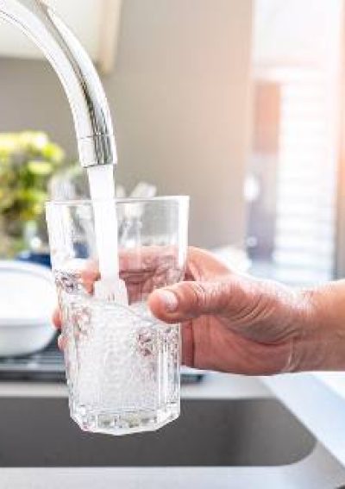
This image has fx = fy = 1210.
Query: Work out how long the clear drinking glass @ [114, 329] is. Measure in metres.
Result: 0.138 m end to end.
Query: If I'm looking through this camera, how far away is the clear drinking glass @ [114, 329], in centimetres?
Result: The depth is 69.9 cm.
